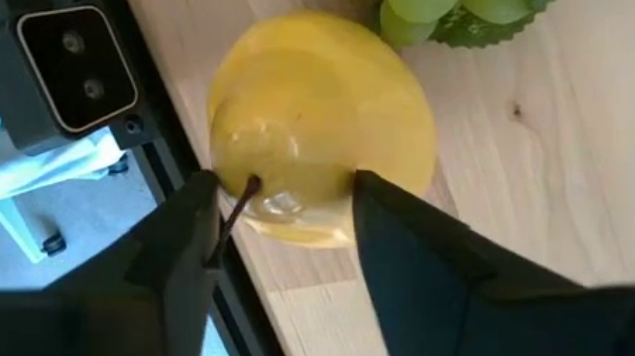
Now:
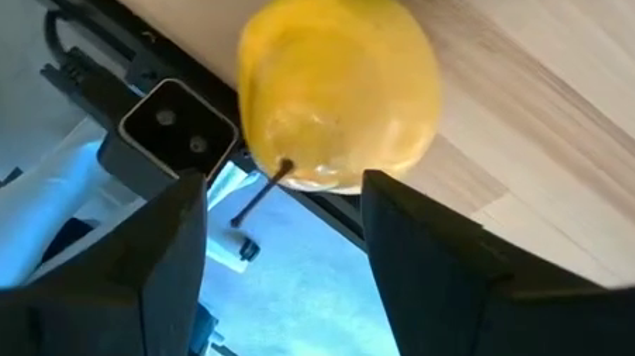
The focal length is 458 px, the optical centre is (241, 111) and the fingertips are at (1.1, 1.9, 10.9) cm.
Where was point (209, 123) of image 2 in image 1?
[112, 72]
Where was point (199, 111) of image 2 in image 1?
[109, 57]
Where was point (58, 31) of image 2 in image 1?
out of view
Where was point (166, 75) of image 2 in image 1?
[93, 3]
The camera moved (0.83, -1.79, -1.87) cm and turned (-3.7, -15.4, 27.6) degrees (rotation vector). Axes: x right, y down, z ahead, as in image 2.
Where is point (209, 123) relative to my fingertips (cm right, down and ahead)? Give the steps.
In image 1: (112, 72)
Lens distortion: small
Corrected for the turn = (112, 72) rotated by (3.7, 15.4, -27.6) degrees = (224, 79)
Parallax in y = 79 - 123 = -44 px
Pixels from centre = 79 - 111 = -32 px
Depth = (focal length * move down - pixels from centre * move ahead) / parallax = (458 * (-1.79) - (-32) * (-1.87)) / (-44) = (-819.82 - 59.84) / (-44) = -879.66 / (-44) = 20.0 cm
Right of the camera = (x - centre x) * depth / focal length = (209 - 241) * 20.0 / 458 = -1.4 cm
Down from the camera = (y - centre y) * depth / focal length = (123 - 111) * 20.0 / 458 = 0.5 cm
From the fingertips = (right, down, depth) - fingertips = (-1.4, 0.5, 20.0) - (1.1, 1.9, 10.9) = (-2.5, -1.4, 9.1) cm
Is that point where the fingertips would close? no
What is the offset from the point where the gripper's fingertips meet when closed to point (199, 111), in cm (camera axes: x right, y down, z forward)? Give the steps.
In image 1: (109, 57)
Lens distortion: small
Corrected for the turn = (109, 57) rotated by (3.7, 15.4, -27.6) degrees = (214, 67)
Parallax in y = 67 - 111 = -44 px
Pixels from centre = 67 - 111 = -44 px
Depth = (focal length * move down - pixels from centre * move ahead) / parallax = (458 * (-1.79) - (-44) * (-1.87)) / (-44) = (-819.82 - 82.28) / (-44) = -902.1 / (-44) = 20.5 cm
Right of the camera = (x - centre x) * depth / focal length = (199 - 241) * 20.5 / 458 = -1.9 cm
Down from the camera = (y - centre y) * depth / focal length = (111 - 111) * 20.5 / 458 = 0.0 cm
From the fingertips = (right, down, depth) - fingertips = (-1.9, 0.0, 20.5) - (1.1, 1.9, 10.9) = (-3.0, -1.9, 9.6) cm
Is that point where the fingertips would close? no
